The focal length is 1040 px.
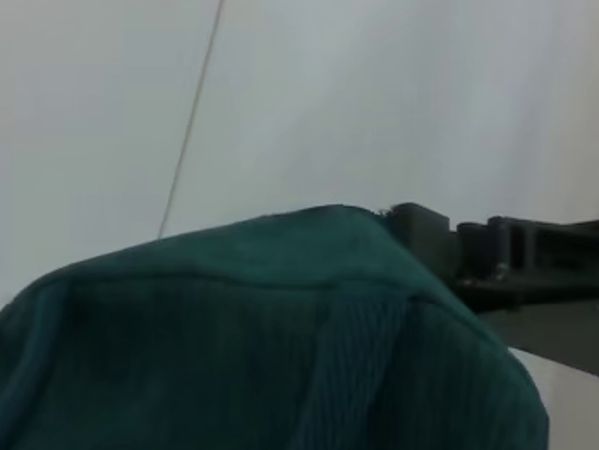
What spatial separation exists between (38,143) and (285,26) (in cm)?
24.2

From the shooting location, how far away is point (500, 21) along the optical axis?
1071mm

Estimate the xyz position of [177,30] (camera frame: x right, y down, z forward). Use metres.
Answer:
(-0.073, -0.117, 0.631)

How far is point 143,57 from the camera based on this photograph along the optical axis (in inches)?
23.95

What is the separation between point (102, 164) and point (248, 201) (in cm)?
16.0

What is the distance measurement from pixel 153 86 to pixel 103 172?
0.063 m

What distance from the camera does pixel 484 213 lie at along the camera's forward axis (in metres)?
1.148

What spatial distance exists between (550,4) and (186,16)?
2.165 ft

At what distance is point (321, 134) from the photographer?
2.648ft

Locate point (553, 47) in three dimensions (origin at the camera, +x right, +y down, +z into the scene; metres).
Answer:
(0.286, -0.201, 1.232)

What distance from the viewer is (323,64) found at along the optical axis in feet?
2.590

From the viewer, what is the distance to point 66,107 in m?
0.562

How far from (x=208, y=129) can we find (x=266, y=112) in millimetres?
69

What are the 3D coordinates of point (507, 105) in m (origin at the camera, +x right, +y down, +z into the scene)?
(0.218, -0.126, 1.140)

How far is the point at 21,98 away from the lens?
532 mm

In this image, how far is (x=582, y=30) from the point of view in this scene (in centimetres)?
130.7

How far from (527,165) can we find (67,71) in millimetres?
783

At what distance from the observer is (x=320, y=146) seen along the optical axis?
808mm
